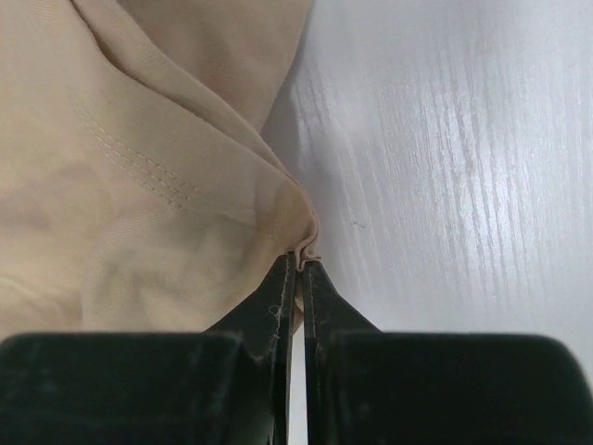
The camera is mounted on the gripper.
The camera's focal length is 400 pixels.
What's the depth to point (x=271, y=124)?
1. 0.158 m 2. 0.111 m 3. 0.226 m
1
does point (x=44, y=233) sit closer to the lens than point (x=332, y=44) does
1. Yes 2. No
2
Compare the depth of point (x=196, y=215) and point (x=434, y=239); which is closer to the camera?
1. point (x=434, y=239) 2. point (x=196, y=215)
2
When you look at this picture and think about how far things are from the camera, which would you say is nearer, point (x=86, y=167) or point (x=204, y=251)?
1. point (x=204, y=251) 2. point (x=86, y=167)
1
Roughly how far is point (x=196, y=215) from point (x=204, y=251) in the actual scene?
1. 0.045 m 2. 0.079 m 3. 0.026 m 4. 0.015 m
4
